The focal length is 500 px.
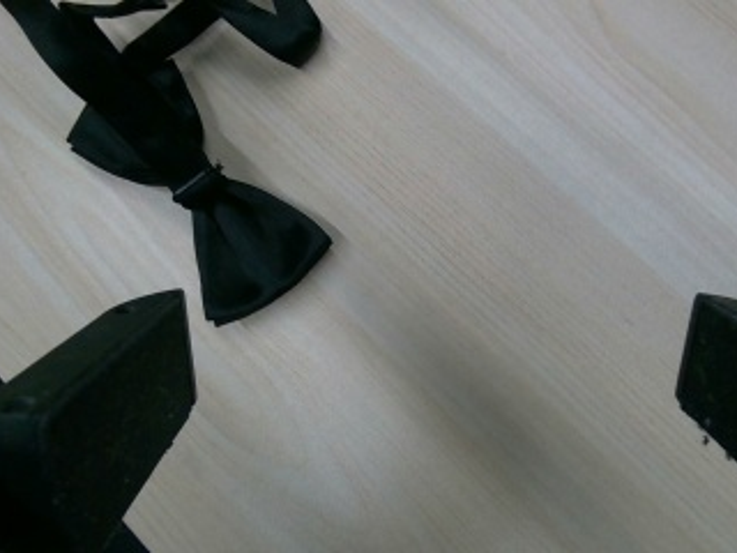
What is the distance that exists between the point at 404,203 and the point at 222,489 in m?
0.114

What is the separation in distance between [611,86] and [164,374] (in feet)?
0.531

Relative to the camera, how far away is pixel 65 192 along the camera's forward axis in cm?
19.2

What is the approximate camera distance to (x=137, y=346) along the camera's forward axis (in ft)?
0.241

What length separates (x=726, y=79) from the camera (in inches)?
6.24

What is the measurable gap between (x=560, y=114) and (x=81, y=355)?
156 mm

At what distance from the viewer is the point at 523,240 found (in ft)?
0.535

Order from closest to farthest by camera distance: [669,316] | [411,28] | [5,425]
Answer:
[5,425] < [669,316] < [411,28]

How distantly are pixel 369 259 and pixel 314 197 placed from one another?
30 millimetres

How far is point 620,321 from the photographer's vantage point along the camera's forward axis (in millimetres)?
156

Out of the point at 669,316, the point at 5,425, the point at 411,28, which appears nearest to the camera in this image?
the point at 5,425

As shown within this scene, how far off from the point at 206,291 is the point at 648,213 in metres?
0.146

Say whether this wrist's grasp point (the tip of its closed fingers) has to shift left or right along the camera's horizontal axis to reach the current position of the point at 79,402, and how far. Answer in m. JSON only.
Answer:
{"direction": "left", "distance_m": 0.048}

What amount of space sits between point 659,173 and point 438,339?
0.090 metres

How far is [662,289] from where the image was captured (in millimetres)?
155

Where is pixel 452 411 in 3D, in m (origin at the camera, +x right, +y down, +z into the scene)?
(0.027, 0.044, 0.161)

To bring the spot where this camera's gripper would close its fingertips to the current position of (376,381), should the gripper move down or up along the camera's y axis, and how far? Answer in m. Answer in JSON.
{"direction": "down", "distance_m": 0.028}

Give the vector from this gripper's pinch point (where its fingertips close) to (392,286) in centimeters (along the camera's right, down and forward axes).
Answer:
(-0.6, -0.3, 5.6)

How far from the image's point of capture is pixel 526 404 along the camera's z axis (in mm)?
158

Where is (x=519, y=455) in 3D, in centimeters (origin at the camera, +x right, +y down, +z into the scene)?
(4.8, 5.7, 15.7)

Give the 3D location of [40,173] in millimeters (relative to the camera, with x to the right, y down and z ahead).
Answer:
(-124, -39, 194)

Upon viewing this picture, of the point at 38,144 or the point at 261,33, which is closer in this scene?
the point at 261,33

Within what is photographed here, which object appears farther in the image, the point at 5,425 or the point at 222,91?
the point at 222,91

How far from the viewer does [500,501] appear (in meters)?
0.157

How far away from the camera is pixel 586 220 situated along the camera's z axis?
0.527 ft

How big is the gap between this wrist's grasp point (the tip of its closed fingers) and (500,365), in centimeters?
6.1

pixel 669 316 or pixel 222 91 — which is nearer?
pixel 669 316
